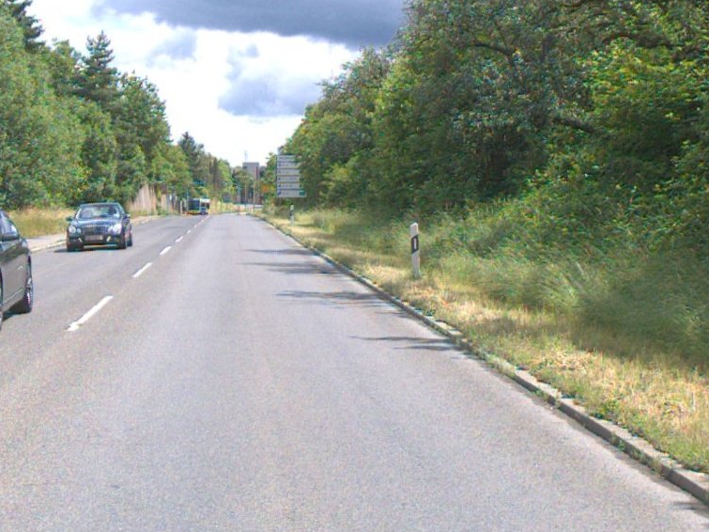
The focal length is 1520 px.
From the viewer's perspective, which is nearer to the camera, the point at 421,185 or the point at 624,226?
the point at 624,226

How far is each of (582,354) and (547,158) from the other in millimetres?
29151

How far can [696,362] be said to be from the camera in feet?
47.8

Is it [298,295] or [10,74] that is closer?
[298,295]

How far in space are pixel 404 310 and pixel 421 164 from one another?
31159 mm

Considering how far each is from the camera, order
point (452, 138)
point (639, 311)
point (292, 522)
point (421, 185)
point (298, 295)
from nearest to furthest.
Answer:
1. point (292, 522)
2. point (639, 311)
3. point (298, 295)
4. point (452, 138)
5. point (421, 185)

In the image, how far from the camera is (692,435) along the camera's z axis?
359 inches

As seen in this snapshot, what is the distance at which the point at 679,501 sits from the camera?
319 inches

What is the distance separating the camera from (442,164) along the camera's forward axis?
48692mm

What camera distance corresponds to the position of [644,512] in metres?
7.71

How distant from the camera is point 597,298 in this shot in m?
18.3

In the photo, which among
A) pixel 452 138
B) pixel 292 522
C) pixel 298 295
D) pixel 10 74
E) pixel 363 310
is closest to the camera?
pixel 292 522

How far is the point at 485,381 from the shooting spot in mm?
13199

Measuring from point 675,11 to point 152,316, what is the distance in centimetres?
989

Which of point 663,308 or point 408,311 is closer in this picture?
point 663,308

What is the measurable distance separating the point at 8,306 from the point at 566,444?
32.9 ft

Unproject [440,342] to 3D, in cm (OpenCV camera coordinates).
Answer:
(93, 79, 1659)

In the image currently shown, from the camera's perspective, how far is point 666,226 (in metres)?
24.0

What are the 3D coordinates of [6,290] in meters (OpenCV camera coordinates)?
(-4.15, 0.28, 17.90)

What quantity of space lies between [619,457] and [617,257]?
13.0 meters

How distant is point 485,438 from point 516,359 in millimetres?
4143

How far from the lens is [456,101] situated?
140 feet

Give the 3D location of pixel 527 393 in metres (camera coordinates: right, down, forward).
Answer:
(1.40, 0.98, 12.43)
